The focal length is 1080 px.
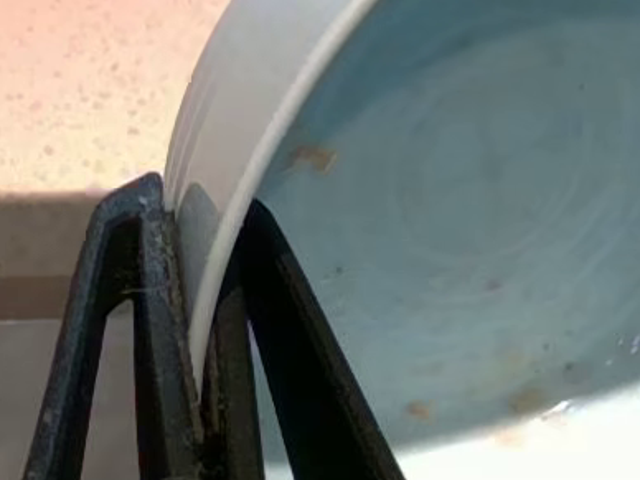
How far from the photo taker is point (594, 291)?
0.742 feet

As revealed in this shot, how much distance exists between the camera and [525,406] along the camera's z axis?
22.7 centimetres

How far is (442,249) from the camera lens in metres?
0.214

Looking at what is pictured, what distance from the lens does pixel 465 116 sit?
203mm

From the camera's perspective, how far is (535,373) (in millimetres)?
228

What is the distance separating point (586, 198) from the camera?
21.8cm

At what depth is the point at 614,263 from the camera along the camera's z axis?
0.225 metres

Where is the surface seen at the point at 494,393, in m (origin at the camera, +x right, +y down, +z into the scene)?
(0.033, 0.031, 0.226)

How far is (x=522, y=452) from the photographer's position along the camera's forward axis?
0.222 metres

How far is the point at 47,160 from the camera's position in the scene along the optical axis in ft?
0.949
